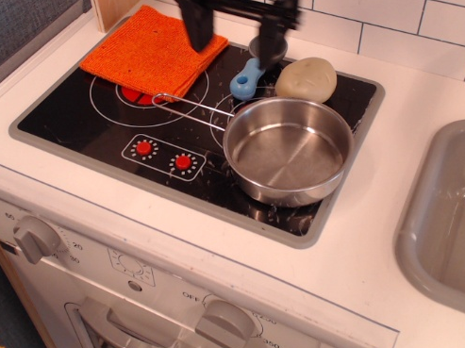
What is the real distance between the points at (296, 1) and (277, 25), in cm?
2.1
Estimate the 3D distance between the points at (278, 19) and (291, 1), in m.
0.015
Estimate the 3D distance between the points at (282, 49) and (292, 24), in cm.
3.8
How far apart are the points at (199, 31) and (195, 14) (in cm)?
1.7
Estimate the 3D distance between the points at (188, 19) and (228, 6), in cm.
3.3
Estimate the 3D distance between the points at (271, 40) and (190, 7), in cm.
6.5
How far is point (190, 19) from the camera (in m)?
0.425
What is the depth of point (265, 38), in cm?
40.7
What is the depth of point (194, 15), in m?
0.421
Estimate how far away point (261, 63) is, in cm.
42.6
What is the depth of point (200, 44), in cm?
44.3
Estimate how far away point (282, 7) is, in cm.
39.5
